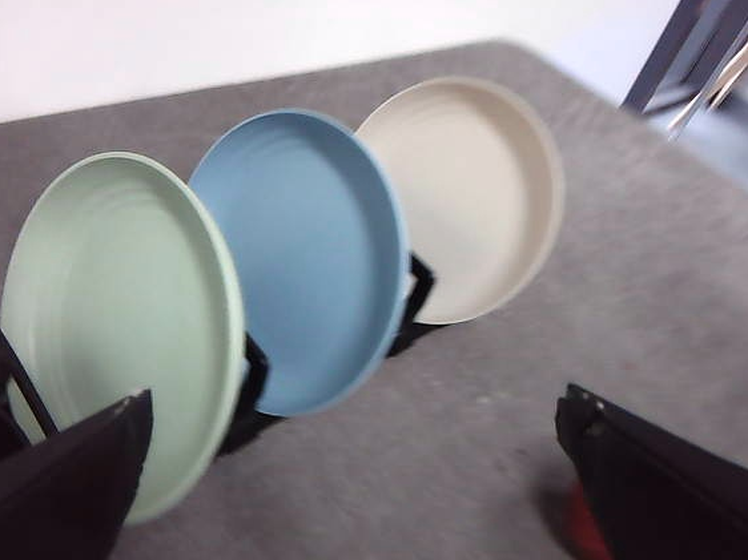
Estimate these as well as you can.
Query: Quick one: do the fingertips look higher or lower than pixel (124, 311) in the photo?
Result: lower
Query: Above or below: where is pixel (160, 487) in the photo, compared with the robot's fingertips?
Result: below
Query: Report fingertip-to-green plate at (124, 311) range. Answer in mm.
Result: 274 mm
